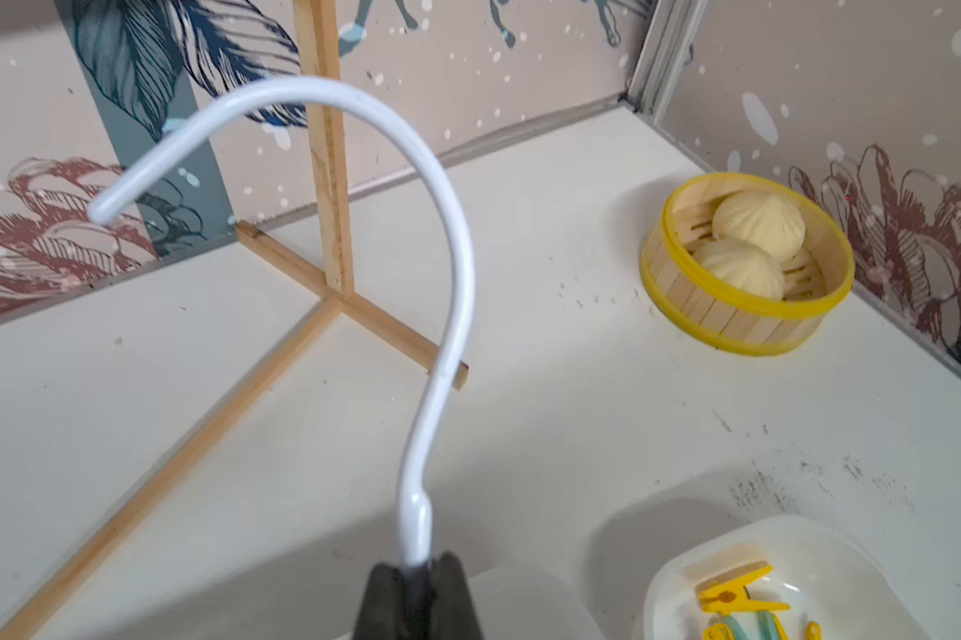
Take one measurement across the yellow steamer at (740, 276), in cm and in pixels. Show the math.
Actual size ≈ 16.2 cm
Opposite edges: (704, 342), (789, 189)
Size in pixels = √((789 - 704)² + (342 - 189)²) = 175 px
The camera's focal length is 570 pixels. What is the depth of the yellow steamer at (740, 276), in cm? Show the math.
Distance from the camera = focal length × actual size / size in pixels = 570 × 16.2 / 175 = 52.8 cm
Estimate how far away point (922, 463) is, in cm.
45.0
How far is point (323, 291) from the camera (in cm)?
53.7
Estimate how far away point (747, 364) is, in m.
0.51
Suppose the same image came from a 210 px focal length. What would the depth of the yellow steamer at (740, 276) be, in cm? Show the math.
Distance from the camera = focal length × actual size / size in pixels = 210 × 16.2 / 175 = 19.4 cm
